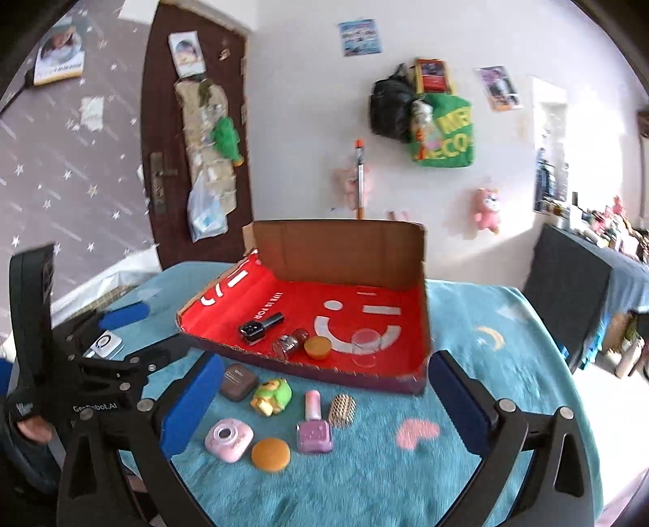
Input: Find the distance between the pink nail polish bottle @ x=314, y=426 and the camera.
1) 7.3 centimeters
2) 12.6 centimeters
3) 21.7 centimeters
4) 4.3 centimeters
Output: 3
Input: State how much farther from the camera the point at x=279, y=93 is than the brown case @ x=238, y=381.
1) 86.0 centimeters
2) 139.9 centimeters
3) 370.0 centimeters
4) 227.5 centimeters
Output: 1
Input: Depth check: which is nearer the camera, the black bottle @ x=260, y=326 or the green bag @ x=446, y=138?
1) the green bag
2) the black bottle
Output: 2
Input: Which is closer: the orange disc @ x=319, y=348, the cardboard box @ x=345, y=251?
1) the cardboard box
2) the orange disc
Output: 2
Input: is the dark door @ x=170, y=162 behind the round desk @ x=406, y=478 depth-wise
1) Yes
2) No
Output: 1
